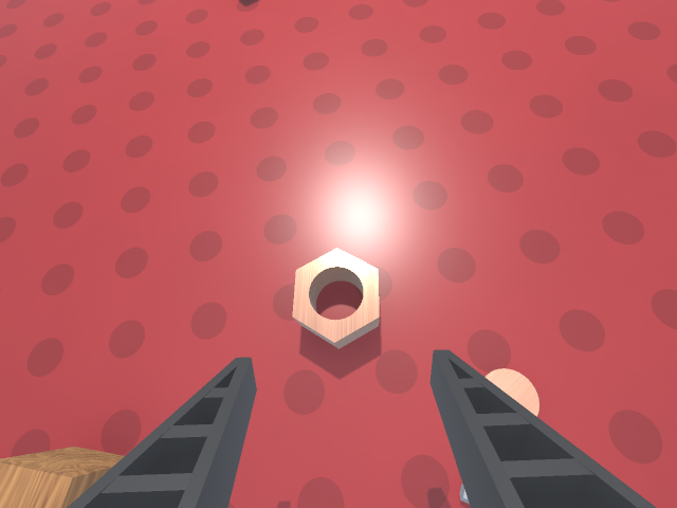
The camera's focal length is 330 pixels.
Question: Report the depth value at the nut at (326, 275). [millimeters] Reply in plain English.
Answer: The nut at (326, 275) sits about 161 mm away.

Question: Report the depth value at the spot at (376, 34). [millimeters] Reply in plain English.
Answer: The spot at (376, 34) sits about 246 mm away.

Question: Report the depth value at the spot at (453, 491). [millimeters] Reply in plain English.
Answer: The spot at (453, 491) sits about 133 mm away.

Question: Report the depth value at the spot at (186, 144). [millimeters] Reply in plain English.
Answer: The spot at (186, 144) sits about 221 mm away.

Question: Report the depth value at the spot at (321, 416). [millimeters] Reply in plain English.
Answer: The spot at (321, 416) sits about 148 mm away.

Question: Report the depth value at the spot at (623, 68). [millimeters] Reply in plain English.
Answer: The spot at (623, 68) sits about 211 mm away.

